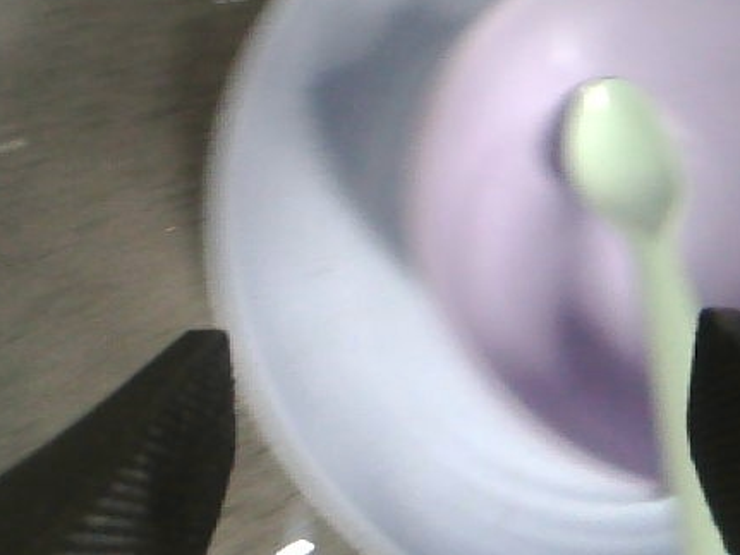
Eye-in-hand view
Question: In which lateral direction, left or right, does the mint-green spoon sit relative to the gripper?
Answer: My answer: right.

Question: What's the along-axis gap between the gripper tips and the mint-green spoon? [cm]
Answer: 12.2 cm in the pointing direction.

